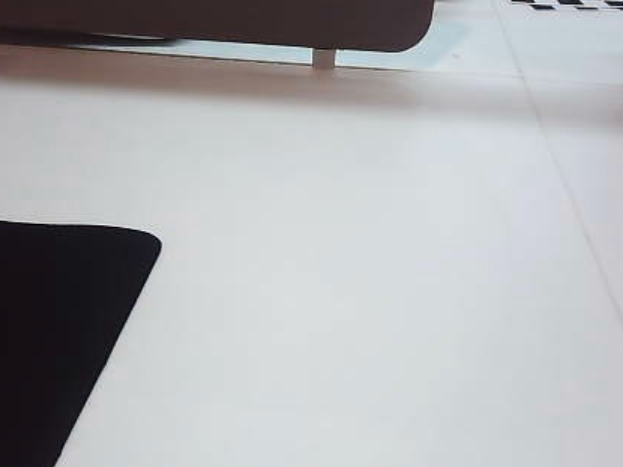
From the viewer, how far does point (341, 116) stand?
0.617 m

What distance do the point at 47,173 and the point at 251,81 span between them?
24.4 centimetres

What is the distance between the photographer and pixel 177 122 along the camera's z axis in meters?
0.590

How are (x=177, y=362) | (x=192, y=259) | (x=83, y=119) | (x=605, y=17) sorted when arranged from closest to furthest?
(x=177, y=362), (x=192, y=259), (x=83, y=119), (x=605, y=17)

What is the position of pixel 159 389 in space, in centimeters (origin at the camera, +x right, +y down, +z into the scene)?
(-7.3, 7.5, 32.2)

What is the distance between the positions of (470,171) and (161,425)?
0.328 metres

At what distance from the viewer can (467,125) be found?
608 millimetres

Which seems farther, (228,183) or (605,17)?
(605,17)

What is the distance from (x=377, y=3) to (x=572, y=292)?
1.233ft

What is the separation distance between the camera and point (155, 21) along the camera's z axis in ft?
2.303

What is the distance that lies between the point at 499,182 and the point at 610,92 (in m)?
0.247

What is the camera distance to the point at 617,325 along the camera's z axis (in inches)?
15.05

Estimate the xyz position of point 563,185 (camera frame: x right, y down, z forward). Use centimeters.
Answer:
(18.7, -3.5, 52.1)

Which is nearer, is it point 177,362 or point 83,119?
point 177,362

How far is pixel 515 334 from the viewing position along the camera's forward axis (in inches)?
14.59

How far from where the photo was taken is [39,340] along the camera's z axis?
344 millimetres

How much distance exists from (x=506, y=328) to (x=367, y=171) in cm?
19.2

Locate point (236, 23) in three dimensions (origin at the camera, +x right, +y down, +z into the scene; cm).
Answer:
(-7.5, -20.8, 69.3)

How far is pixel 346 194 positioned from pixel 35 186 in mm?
223

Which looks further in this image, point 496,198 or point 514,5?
point 514,5

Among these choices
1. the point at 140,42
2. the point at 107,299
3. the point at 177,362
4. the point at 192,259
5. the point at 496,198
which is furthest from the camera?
the point at 140,42

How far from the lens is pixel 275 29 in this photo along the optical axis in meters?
0.694

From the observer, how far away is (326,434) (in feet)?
0.996
